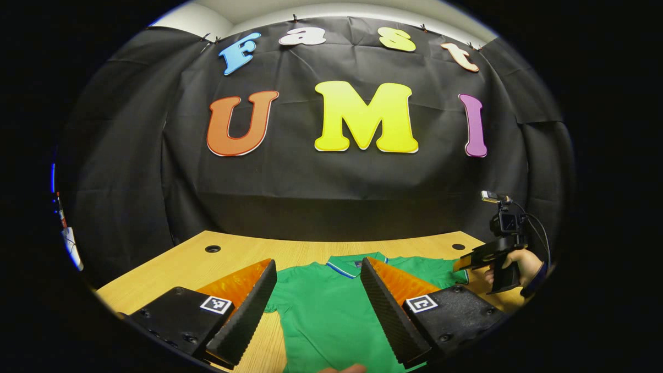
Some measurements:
Could you estimate how much farther point [209, 97] is from the camera than the green polo shirt located at [329, 313] in cm? Return JSON.
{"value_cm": 29.9}
Give me the direct distance from point [329, 225] to point [212, 120]. In cm, please. Return JSON.
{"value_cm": 62.9}
How far do you reckon the green polo shirt located at [329, 313] is from the wooden table located at [191, 268] in cm? Return JSON.
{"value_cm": 35.1}
How far from point [209, 97] is point [402, 267] in cm? Return JSON.
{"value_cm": 96.7}
